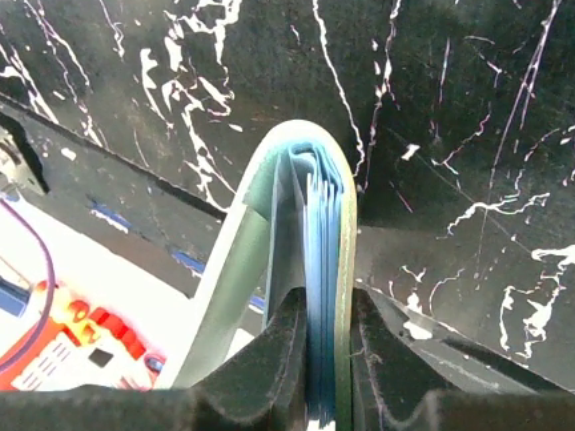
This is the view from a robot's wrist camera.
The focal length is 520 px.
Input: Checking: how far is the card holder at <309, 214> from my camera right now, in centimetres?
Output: 11.7 cm
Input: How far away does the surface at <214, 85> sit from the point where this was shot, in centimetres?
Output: 20.5 cm
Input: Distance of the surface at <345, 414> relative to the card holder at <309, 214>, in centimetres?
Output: 4.4 cm
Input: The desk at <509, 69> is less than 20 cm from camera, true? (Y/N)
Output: Y
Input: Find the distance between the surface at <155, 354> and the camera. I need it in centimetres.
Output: 61.5 cm
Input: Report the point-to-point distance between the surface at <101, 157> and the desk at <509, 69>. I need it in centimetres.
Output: 25.3 cm
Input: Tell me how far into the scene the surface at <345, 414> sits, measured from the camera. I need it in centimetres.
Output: 11.0 cm
